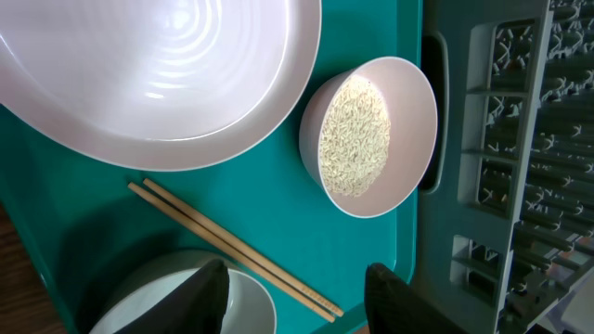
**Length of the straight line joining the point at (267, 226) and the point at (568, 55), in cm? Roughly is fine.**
44 cm

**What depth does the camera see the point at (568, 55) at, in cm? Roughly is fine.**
38 cm

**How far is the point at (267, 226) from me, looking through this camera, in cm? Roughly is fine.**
25 cm

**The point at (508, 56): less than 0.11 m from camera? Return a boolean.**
false

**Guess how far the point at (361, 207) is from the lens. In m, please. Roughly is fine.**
0.24 m

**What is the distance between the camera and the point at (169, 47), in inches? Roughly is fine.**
7 in

